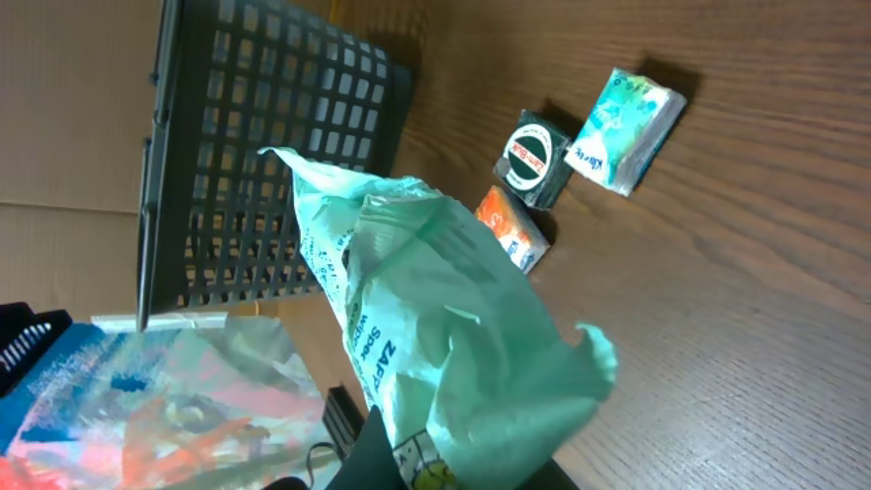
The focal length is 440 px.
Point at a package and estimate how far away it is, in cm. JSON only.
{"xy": [636, 109], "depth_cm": 28.8}
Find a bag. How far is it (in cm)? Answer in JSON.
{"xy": [485, 392], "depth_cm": 6.8}
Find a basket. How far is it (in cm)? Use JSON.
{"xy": [270, 80], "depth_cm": 46.2}
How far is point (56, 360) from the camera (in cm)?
79.7
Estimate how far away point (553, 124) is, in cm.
38.3
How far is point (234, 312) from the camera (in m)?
0.94
